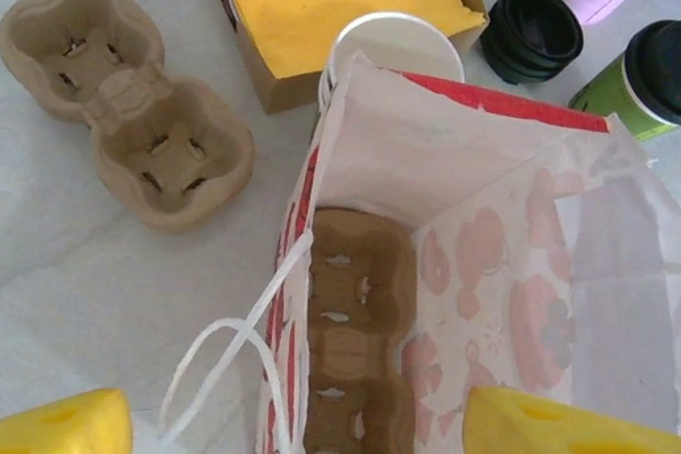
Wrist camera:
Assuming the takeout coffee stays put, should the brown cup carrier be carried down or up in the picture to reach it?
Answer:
Up
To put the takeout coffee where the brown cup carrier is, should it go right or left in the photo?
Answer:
Left
